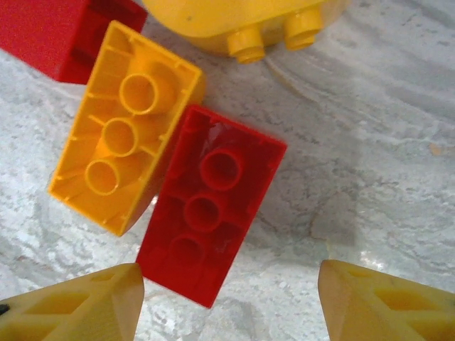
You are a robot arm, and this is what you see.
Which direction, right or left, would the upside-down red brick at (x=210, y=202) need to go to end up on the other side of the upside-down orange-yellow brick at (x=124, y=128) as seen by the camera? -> left
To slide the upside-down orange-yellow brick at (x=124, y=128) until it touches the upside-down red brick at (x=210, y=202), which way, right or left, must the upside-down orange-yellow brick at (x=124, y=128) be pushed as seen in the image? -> right
